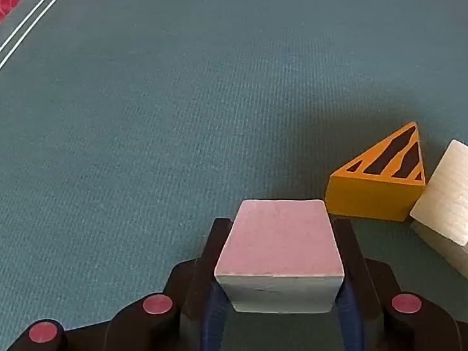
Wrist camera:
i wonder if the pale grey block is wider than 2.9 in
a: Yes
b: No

b

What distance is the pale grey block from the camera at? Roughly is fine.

4 in.

